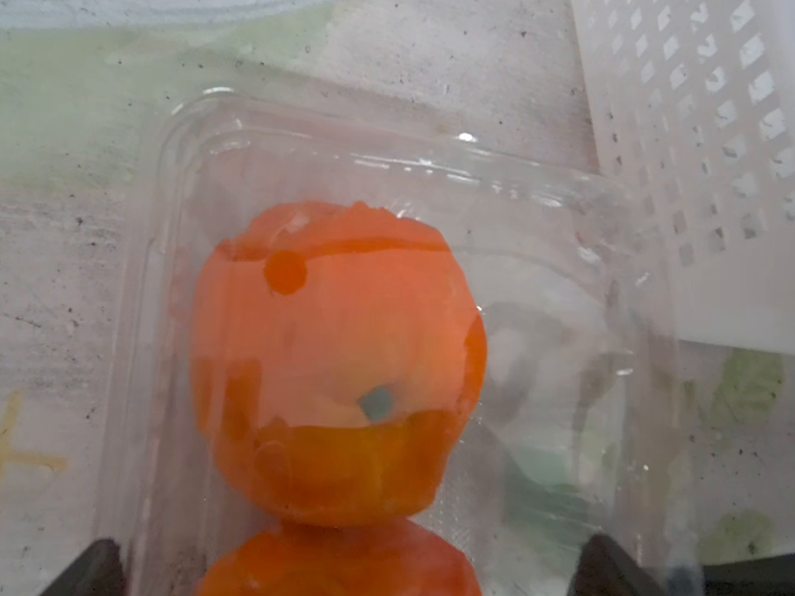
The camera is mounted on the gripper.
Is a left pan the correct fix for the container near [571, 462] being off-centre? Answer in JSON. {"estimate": "no"}
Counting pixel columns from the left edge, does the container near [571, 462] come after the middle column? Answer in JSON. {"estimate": "yes"}
